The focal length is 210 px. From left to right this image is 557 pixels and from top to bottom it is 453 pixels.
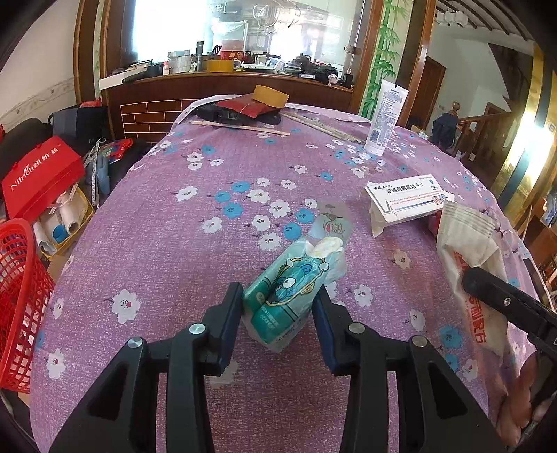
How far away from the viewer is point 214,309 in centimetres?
9.3

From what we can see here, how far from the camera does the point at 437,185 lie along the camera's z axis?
0.205 meters

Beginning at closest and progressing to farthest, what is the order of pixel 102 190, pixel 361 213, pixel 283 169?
pixel 361 213 < pixel 283 169 < pixel 102 190

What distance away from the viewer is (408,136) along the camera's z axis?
58.9 centimetres

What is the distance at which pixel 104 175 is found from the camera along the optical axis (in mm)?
605

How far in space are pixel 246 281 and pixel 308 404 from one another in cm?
9.8

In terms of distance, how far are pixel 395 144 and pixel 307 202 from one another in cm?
45.7

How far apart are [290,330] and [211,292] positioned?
67 mm

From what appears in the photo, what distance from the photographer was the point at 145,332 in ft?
0.363

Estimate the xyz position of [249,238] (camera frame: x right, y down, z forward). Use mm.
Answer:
(-24, 5, 184)

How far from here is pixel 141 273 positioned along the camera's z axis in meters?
0.140

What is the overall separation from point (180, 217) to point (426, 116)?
5170 mm

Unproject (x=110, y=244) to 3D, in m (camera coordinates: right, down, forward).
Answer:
(-0.150, 0.011, 0.149)

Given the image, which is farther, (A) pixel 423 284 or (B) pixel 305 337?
(A) pixel 423 284

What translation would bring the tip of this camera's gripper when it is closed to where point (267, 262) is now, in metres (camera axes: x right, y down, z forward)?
(-0.007, -0.011, 0.039)

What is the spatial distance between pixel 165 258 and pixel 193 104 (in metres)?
0.399

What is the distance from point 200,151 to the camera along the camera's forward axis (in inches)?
11.26

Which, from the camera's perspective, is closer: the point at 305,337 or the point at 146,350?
the point at 146,350

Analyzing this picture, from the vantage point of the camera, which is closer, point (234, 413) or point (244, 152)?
point (234, 413)

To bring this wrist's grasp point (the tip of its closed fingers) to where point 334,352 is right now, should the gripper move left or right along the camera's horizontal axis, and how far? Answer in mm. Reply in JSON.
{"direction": "right", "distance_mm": 22}

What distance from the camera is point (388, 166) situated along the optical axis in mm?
357

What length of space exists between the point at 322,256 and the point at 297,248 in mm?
16

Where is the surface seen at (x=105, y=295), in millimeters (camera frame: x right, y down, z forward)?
(-130, 48, 117)

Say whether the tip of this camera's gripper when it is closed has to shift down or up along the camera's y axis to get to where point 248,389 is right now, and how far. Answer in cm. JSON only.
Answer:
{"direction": "down", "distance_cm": 5.7}

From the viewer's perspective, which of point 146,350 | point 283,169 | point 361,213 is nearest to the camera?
point 146,350

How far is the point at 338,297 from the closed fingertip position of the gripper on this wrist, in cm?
5.5

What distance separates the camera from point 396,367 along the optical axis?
0.061 m
